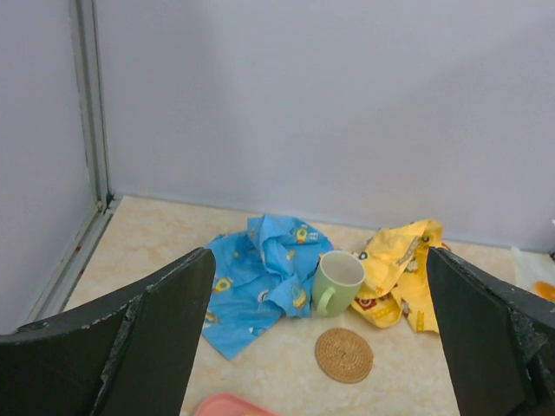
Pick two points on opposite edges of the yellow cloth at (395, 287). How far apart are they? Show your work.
True size ≈ 18.8 cm
Edge pixels: (394, 323), (399, 228)
Size in the image = sqrt((399 - 394)^2 + (323 - 228)^2) = 95 px
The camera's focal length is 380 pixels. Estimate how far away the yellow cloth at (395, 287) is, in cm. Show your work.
Distance = focal length * true size / size in the image = 380 * 18.8 / 95 = 75.2 cm
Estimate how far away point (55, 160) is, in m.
0.610
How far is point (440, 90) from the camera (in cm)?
74.8
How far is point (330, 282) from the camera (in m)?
0.612
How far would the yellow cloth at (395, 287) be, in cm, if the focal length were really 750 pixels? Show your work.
Distance = focal length * true size / size in the image = 750 * 18.8 / 95 = 148.4 cm
